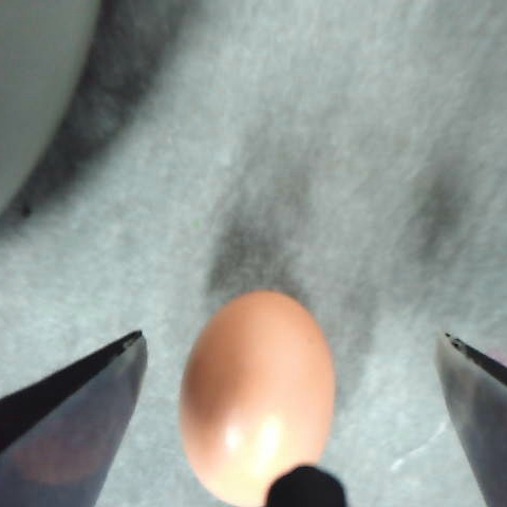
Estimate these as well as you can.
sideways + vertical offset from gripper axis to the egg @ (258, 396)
Left 0.010 m; down 0.004 m
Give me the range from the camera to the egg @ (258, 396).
0.119 m
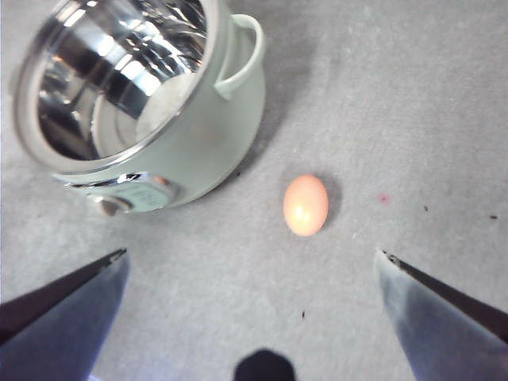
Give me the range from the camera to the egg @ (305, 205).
0.329 m
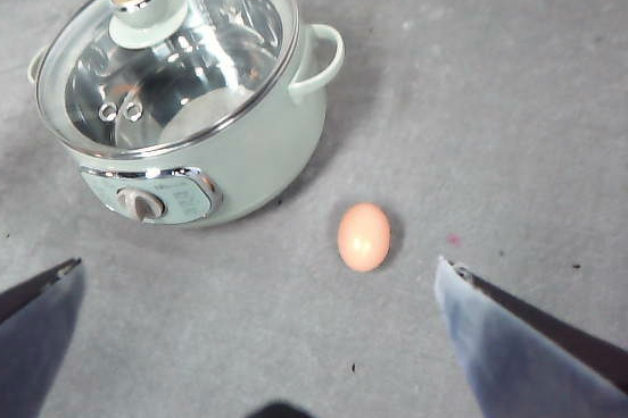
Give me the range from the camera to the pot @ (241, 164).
0.411 m
